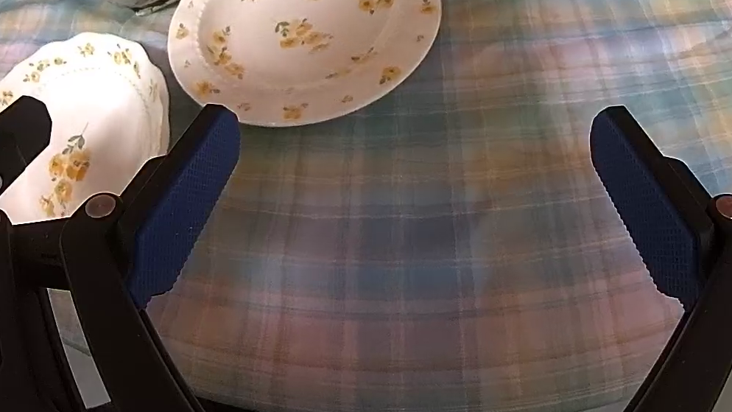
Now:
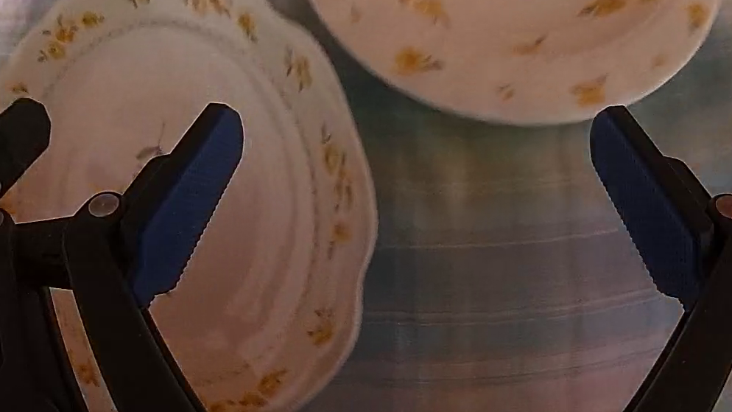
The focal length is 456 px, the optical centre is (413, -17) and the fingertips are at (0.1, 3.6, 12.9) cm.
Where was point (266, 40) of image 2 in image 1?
[143, 77]
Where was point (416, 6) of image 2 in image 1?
[226, 66]
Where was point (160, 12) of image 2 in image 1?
[96, 61]
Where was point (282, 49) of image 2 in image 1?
[149, 81]
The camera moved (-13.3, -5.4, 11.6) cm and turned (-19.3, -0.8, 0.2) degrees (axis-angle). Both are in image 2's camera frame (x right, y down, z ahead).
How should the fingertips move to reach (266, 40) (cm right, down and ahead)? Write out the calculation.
Same point in image 1: (143, 77)
Lens distortion: too large to triangulate
Estimated depth ≈ 18.1 cm
Right of the camera ≈ -6.1 cm
Down from the camera ≈ 2.4 cm
From the fingertips = (right, down, depth) - fingertips = (-6.1, 2.4, 18.1) - (0.1, 3.6, 12.9) = (-6.2, -1.2, 5.2) cm
Between the fingers? no
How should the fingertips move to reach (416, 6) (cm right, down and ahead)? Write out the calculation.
Same point in image 1: (226, 66)
Lens distortion: too large to triangulate
Estimated depth ≈ 20.0 cm
Right of the camera = (x - centre x) · depth / focal length = (416 - 413) · 20.0 / 456 = 0.1 cm
Down from the camera = (y - centre y) · depth / focal length = (6 - (-17)) · 20.0 / 456 = 1.0 cm
From the fingertips = (right, down, depth) - fingertips = (0.1, 1.0, 20.0) - (0.1, 3.6, 12.9) = (0.0, -2.6, 7.1) cm
Between the fingers? no
